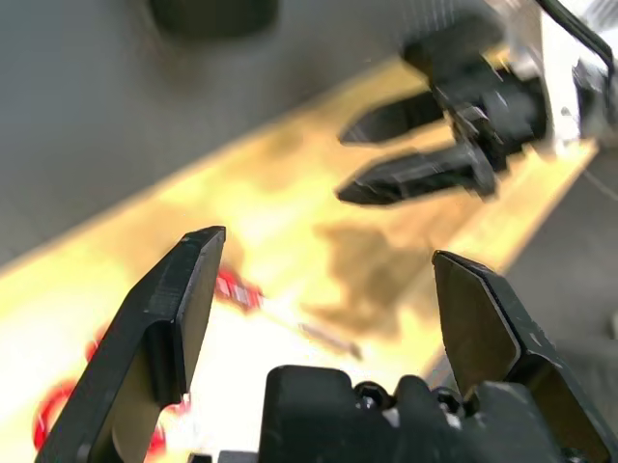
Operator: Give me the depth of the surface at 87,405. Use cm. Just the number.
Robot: 6.1
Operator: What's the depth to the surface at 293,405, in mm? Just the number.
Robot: 57
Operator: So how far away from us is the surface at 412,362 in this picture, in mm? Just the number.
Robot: 304
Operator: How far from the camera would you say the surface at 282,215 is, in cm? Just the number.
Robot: 37.9
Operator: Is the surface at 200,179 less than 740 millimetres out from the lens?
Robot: yes
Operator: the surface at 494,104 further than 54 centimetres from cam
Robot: no
